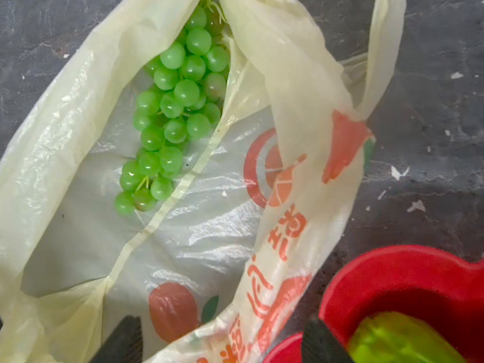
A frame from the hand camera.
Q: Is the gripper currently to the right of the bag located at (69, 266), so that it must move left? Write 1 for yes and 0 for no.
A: 1
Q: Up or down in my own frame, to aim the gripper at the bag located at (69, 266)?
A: down
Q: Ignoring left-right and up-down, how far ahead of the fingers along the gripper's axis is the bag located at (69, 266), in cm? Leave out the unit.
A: 15.4
